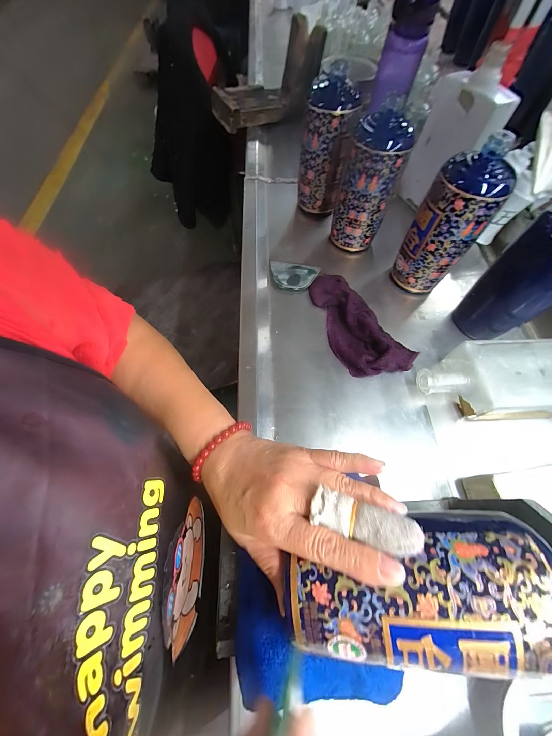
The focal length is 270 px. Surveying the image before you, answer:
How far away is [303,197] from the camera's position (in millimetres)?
495

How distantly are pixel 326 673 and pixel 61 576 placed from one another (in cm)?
19.4

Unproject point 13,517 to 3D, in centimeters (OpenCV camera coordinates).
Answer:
(-12.6, 7.2, 13.0)

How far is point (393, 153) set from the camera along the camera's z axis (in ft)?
1.144

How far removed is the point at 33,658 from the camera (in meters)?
0.124

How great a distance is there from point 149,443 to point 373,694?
244 millimetres

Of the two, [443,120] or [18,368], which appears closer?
[18,368]

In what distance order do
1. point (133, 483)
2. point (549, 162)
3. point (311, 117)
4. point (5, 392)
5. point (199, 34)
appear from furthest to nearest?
point (199, 34), point (311, 117), point (549, 162), point (133, 483), point (5, 392)

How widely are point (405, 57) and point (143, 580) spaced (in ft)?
2.888

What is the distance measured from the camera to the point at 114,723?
144 millimetres

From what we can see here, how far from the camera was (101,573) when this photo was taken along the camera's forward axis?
161mm

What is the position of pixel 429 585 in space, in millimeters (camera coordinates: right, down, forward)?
(89, 125, 156)

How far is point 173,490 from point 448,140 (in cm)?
63.5

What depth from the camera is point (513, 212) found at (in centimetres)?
45.9

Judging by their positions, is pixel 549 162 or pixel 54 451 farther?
pixel 549 162

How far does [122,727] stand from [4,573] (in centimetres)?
11.3

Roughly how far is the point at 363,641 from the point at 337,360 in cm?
27.5

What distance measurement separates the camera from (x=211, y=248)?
1319 mm

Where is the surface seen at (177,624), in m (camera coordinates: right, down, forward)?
(-0.085, 0.219, 0.231)

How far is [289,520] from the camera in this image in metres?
0.179

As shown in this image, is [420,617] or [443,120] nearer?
[420,617]

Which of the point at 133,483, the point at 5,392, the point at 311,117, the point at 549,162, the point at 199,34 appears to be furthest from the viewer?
the point at 199,34

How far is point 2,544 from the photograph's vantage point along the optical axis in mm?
124
